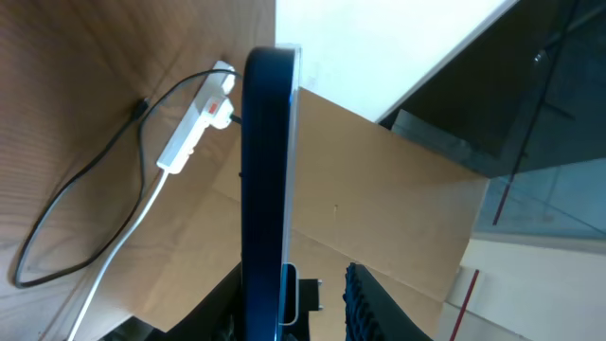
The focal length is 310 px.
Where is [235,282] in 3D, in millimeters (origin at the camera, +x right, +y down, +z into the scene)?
(-18, 28, 78)

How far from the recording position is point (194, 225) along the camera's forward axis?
0.909m

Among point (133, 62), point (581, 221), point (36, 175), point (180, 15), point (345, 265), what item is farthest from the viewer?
point (581, 221)

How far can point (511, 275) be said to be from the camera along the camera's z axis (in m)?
2.600

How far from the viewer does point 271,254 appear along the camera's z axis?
6.4cm

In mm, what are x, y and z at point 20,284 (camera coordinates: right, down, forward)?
(-303, 120, 324)

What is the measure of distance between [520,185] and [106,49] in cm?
236.8

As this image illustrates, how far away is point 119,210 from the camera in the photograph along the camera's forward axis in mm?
459

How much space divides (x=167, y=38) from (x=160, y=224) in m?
0.444

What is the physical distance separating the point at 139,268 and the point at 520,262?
2694 millimetres

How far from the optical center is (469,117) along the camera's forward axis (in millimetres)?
1588

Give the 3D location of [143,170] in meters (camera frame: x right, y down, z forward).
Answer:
(-0.244, -0.002, 0.462)

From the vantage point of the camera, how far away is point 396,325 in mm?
59

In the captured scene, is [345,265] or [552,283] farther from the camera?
[552,283]

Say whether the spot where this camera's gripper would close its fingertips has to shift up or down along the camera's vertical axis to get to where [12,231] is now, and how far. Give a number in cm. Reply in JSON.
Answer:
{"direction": "down", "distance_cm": 2.1}

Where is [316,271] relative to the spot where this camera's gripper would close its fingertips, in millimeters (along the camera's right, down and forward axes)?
(36, 268, 832)

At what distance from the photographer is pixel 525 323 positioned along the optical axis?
107.85 inches

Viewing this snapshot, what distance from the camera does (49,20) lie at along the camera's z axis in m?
0.214

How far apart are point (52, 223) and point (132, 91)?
0.165 m

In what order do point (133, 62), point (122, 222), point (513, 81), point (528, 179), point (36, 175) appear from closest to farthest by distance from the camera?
point (36, 175), point (133, 62), point (122, 222), point (513, 81), point (528, 179)

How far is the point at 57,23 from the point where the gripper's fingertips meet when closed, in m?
0.260

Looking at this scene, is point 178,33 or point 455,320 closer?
point 178,33

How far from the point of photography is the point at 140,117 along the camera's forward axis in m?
0.389

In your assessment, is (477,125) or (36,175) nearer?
(36,175)

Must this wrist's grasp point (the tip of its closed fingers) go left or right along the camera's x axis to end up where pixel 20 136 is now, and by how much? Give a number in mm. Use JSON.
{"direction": "left", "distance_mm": 222}

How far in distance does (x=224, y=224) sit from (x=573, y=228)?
2.082 m

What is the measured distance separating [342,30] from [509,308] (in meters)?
3.217
